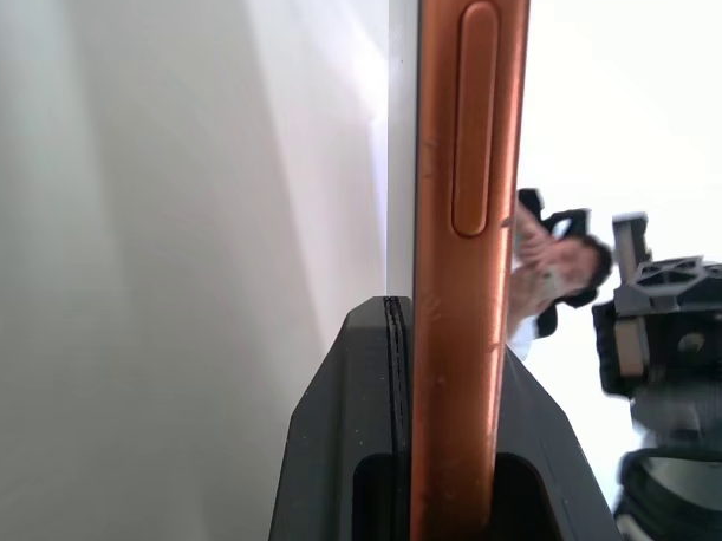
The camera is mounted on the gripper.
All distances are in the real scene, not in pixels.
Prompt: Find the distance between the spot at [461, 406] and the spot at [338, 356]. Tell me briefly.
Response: Estimated: 0.9 inches.

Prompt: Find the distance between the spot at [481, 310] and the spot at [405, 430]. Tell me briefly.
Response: Estimated: 0.8 inches.

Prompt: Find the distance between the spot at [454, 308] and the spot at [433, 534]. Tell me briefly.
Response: Estimated: 1.1 inches.

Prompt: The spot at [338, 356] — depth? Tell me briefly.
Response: It's roughly 2.9 inches from the lens.

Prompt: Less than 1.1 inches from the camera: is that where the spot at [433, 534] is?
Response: no

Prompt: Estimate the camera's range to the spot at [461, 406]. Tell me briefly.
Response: The camera is 2.2 inches from the spot at [461, 406].

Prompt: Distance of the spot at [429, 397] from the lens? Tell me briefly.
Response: 2.2 inches.

